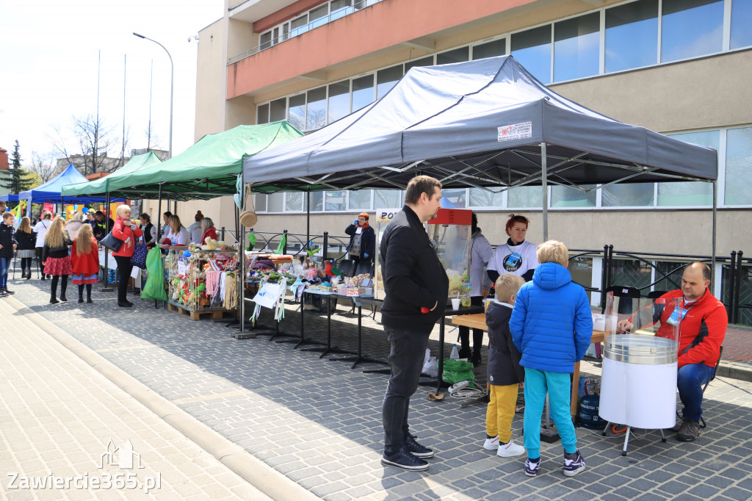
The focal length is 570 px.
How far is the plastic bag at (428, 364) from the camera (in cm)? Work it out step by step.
Edge pixels: (430, 349), (424, 375)
Real size: about 31.2 cm
Apparent size = sqrt((430 - 424)^2 + (375 - 349)^2) = 27 px
Distance from the camera = focal length * real size / apparent size = 570 * 31.2 / 27 = 658.7 cm
